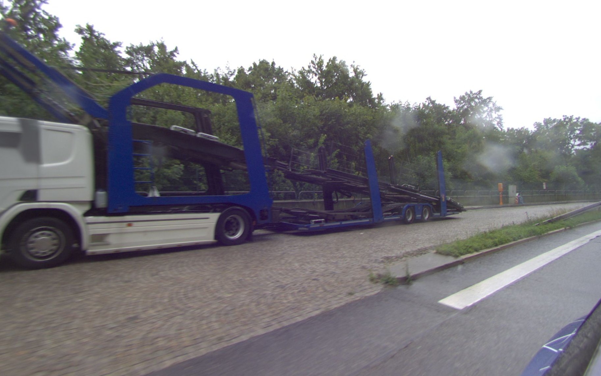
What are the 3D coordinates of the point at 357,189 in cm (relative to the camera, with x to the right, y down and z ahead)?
(256, 8, 1496)

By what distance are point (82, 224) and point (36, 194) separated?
2.93 feet

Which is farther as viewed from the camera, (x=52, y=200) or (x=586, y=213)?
(x=586, y=213)

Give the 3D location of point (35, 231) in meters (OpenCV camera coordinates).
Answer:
(-4.68, 0.73, 5.64)

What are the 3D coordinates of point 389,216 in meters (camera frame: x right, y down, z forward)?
(3.42, 1.03, 12.68)

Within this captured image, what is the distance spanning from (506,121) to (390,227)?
4496 centimetres

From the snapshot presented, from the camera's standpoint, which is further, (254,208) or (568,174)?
(568,174)

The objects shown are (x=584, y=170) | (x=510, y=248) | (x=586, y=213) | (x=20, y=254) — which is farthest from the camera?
(x=584, y=170)

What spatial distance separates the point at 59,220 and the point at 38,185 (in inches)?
27.2

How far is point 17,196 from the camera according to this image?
5503mm

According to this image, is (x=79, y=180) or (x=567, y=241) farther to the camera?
(x=567, y=241)

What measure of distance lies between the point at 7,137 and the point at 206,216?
3.92m

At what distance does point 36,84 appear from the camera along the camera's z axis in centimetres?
696

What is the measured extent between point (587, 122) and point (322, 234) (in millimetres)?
80175

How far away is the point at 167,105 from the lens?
9.53 m

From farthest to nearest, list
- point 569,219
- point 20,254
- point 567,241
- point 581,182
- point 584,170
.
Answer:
point 584,170, point 581,182, point 569,219, point 567,241, point 20,254

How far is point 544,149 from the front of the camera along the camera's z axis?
58.0 meters

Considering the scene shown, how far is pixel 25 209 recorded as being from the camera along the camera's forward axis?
18.2ft

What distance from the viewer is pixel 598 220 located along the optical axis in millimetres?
14291

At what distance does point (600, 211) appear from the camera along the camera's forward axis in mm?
16959

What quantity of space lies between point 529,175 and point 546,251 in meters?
42.7

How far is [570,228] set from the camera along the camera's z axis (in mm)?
11770

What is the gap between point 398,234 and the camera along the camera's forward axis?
34.0ft
